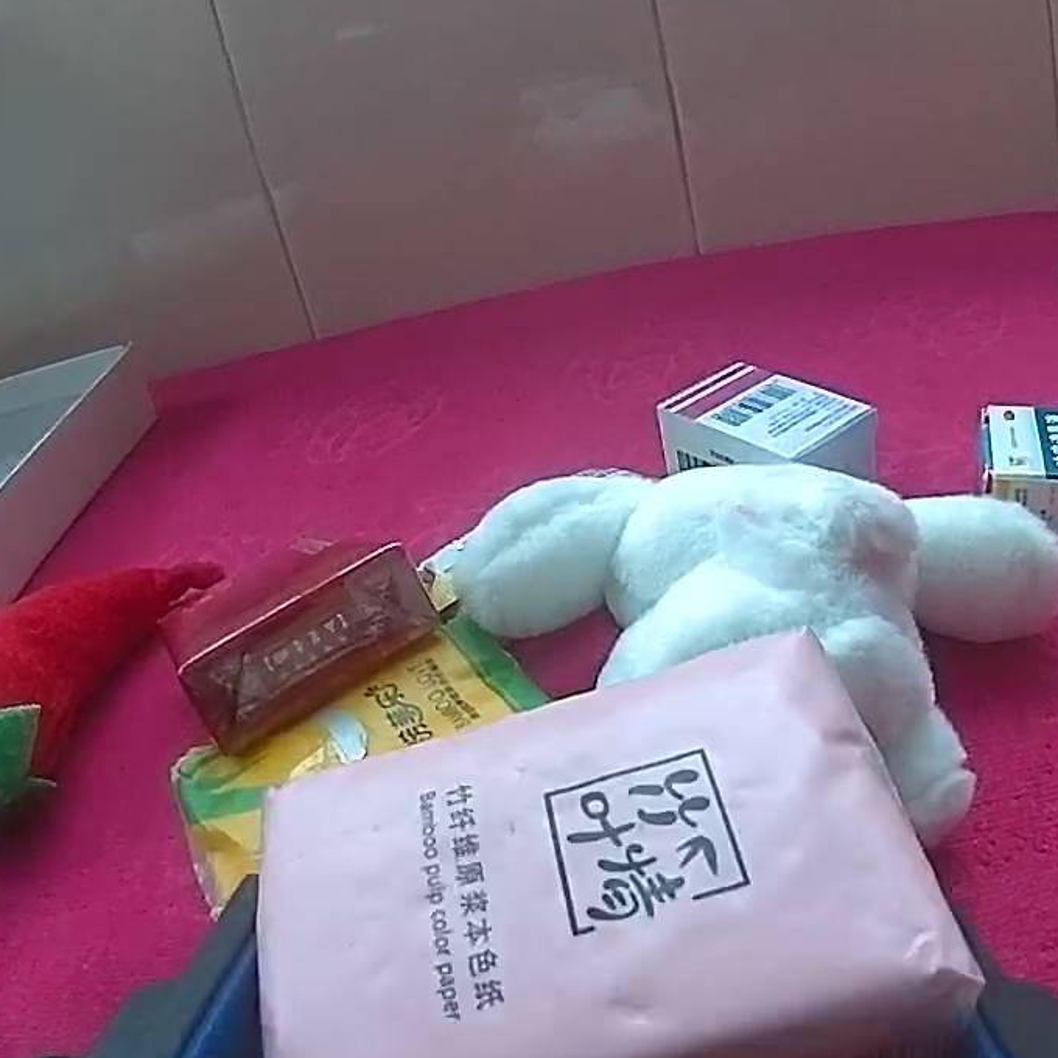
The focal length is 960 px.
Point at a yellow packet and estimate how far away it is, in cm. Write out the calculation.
Position in the image: (461, 679)
Opposite edges: (189, 839), (498, 643)
Apparent size = √((498 - 189)² + (839 - 643)²) = 366 px
Physical size ≈ 7.2 cm
Distance = focal length · physical size / apparent size = 960 · 7.2 / 366 = 18.9 cm
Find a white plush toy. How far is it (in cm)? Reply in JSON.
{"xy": [702, 559], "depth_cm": 16.9}
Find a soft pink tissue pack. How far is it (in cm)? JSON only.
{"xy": [651, 917], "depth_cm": 8.7}
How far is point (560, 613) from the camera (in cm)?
19.1
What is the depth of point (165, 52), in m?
0.360
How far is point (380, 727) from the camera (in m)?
0.177
